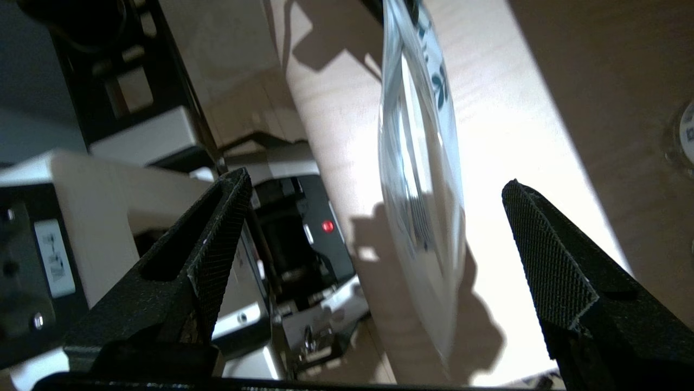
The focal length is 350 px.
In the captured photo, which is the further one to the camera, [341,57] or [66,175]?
[341,57]

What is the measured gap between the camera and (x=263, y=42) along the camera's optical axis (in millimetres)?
1235

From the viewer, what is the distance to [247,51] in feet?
4.054

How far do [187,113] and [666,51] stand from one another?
1.604ft

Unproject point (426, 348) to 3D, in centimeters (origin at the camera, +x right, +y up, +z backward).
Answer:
(6.4, -12.6, -28.4)

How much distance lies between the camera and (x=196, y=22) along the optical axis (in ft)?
4.197

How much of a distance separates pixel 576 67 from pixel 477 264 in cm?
18.3

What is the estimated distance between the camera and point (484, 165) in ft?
0.960

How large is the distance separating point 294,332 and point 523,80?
0.657m

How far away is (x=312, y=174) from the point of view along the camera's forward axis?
0.871 meters

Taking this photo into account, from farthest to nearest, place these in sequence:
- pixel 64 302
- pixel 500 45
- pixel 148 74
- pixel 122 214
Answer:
pixel 148 74 > pixel 500 45 > pixel 122 214 > pixel 64 302

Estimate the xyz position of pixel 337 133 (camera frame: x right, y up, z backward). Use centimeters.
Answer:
(-1.0, 5.5, -31.9)

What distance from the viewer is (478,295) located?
28.2 centimetres

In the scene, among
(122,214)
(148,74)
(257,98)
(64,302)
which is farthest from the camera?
(257,98)

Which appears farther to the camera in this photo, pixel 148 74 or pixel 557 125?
pixel 148 74

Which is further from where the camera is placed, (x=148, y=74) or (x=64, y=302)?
(x=148, y=74)

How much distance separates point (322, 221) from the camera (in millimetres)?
858

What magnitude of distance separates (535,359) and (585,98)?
8.37 inches

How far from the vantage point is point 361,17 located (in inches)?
12.87

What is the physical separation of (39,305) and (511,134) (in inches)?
13.24

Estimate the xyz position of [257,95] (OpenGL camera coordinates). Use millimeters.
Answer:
(-315, 341, -1208)

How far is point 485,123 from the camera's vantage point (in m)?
0.297

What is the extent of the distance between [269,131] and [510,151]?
0.994 metres
